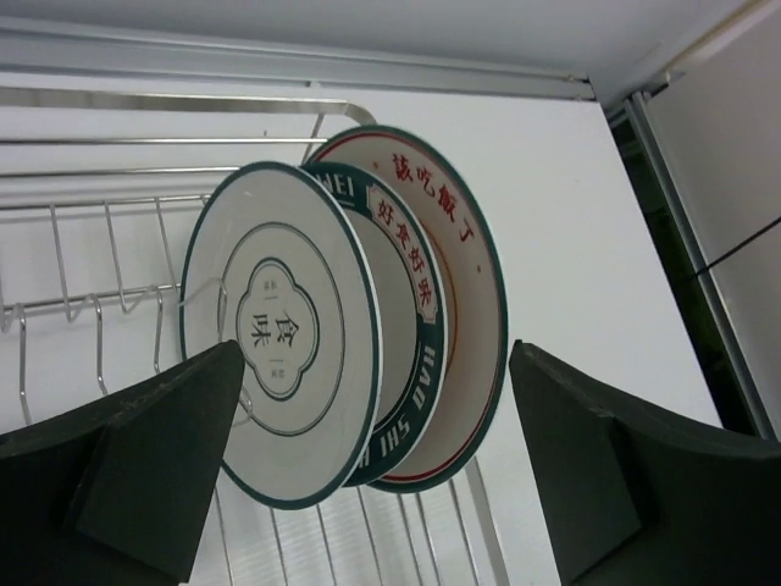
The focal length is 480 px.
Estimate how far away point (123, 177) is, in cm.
34.0
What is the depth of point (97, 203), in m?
0.326
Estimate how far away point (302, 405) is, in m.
0.218
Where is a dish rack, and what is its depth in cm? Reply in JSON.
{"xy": [101, 192], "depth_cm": 33.1}
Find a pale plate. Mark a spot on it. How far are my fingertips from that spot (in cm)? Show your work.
Where the fingertips would meet: pixel (373, 353), depth: about 14.9 cm
Pale plate: pixel (272, 235), depth: about 23.0 cm
Ahead = object depth - fingertip depth = 23.0 - 14.9 = 8.1 cm
Right of the fingertips: about -5.2 cm
Down from the fingertips: about -4.7 cm
Distance = sqrt(ahead^2 + right^2 + down^2) = sqrt(8.1^2 + (-5.2)^2 + (-4.7)^2) = 10.7 cm
